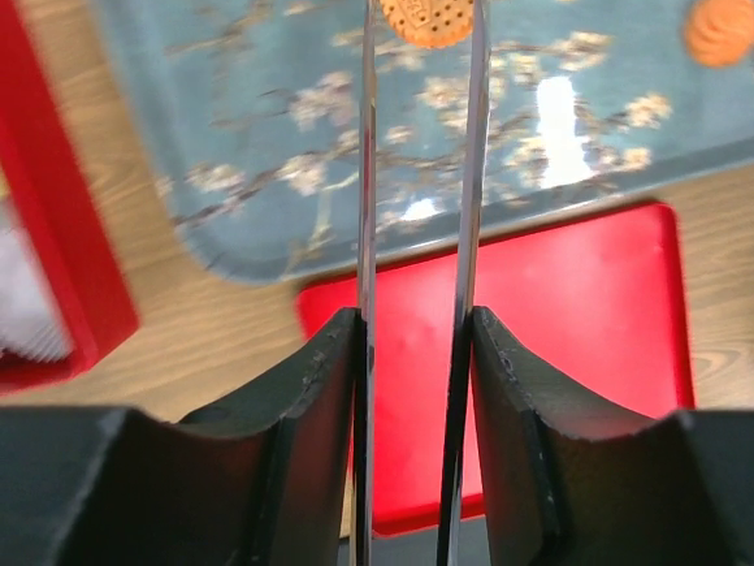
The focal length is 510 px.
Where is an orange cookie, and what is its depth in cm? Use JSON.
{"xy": [723, 29], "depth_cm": 28.0}
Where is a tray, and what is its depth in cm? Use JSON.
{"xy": [235, 35], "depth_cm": 28.4}
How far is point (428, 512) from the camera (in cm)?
37.7
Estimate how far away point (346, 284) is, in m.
0.33
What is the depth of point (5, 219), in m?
0.29
